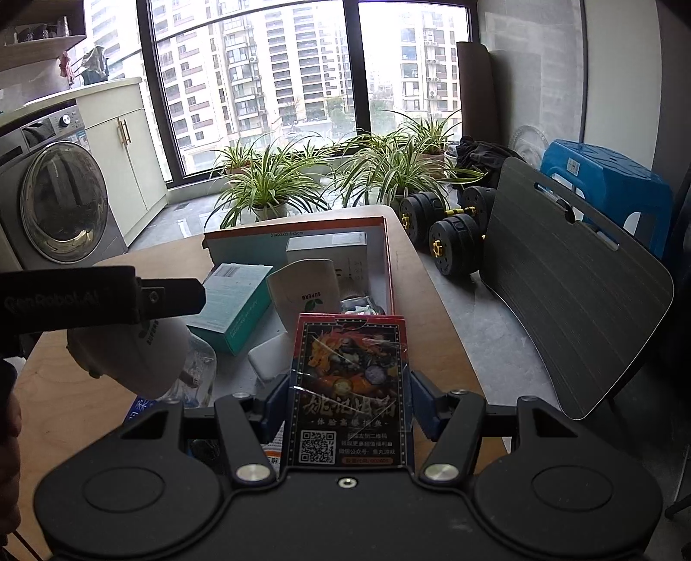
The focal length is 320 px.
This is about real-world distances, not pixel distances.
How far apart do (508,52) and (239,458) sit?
1.823 meters

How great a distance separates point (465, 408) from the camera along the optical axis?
82mm

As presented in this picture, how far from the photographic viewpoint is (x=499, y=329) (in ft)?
2.529

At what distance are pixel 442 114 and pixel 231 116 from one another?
1.261 metres

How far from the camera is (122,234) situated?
4.236 feet

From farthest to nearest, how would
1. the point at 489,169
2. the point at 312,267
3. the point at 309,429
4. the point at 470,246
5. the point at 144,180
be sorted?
the point at 144,180 → the point at 489,169 → the point at 470,246 → the point at 312,267 → the point at 309,429

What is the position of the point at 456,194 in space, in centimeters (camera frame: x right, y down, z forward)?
(45.1, -45.0, 123.4)

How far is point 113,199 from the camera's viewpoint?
3.969ft

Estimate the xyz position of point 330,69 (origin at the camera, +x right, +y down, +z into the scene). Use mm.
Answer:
(-100, -1322, 1471)

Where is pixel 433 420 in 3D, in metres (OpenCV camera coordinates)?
(0.027, 0.037, 0.094)

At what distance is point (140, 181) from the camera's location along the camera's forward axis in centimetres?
144.6

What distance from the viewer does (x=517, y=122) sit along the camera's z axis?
48.20 inches

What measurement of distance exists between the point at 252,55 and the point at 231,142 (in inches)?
22.10

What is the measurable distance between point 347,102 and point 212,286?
5.699 ft

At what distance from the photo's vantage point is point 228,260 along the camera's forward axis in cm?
39.3

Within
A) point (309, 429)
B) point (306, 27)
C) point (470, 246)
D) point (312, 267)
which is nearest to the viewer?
point (309, 429)

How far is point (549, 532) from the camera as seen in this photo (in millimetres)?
34

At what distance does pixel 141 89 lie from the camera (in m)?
1.312

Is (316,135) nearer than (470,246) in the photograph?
No

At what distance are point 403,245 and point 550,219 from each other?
43.9cm

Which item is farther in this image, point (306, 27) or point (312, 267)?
point (306, 27)

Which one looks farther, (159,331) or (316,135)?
(316,135)

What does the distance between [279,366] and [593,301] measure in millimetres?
578
